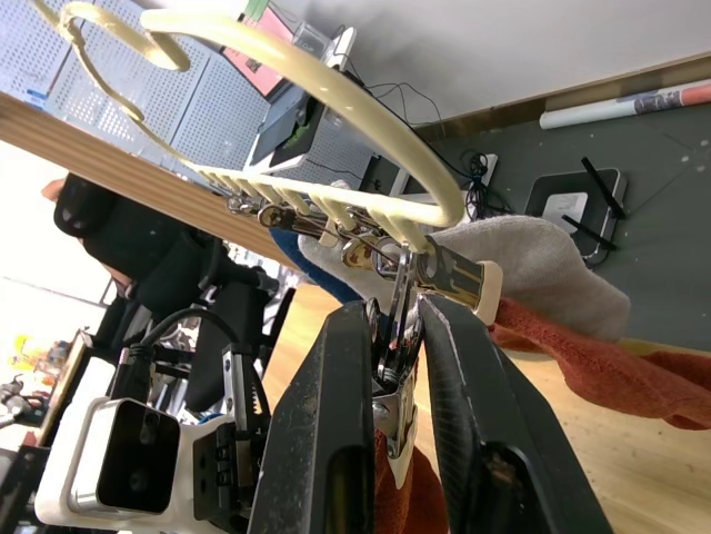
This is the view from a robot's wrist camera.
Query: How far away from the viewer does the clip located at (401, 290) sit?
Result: Roughly 4.1 in
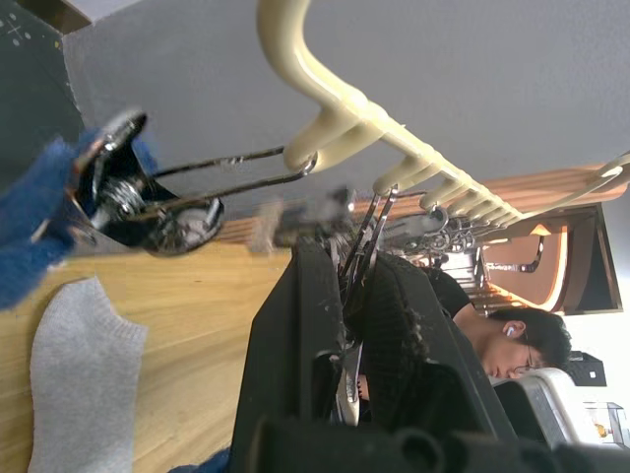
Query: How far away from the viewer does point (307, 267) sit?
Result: Roughly 3.1 in
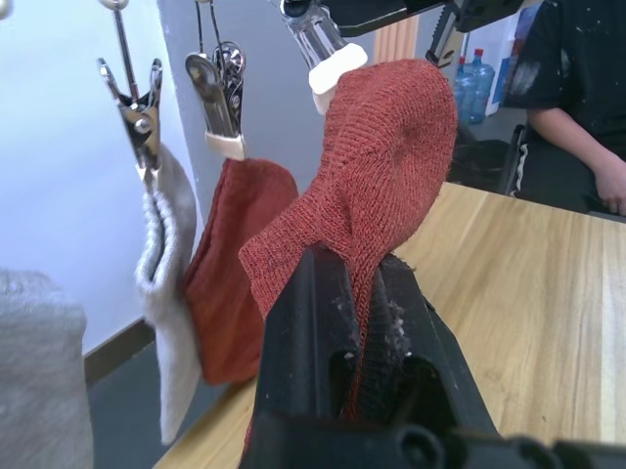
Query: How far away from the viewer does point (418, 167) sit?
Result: Roughly 3.7 in
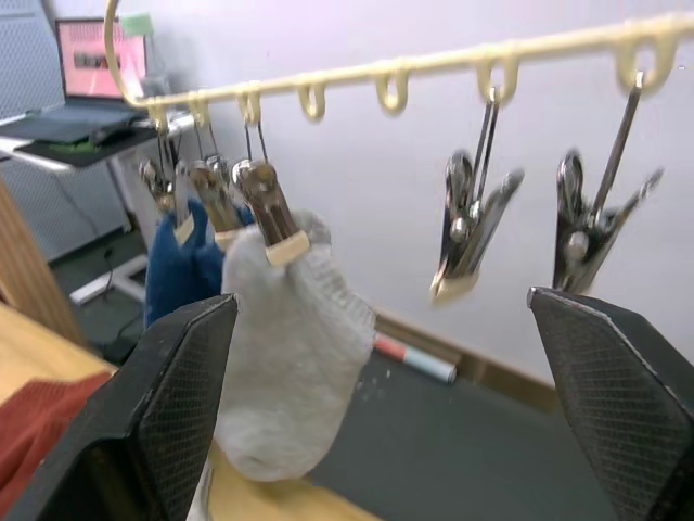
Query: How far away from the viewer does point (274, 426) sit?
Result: Roughly 10.4 in
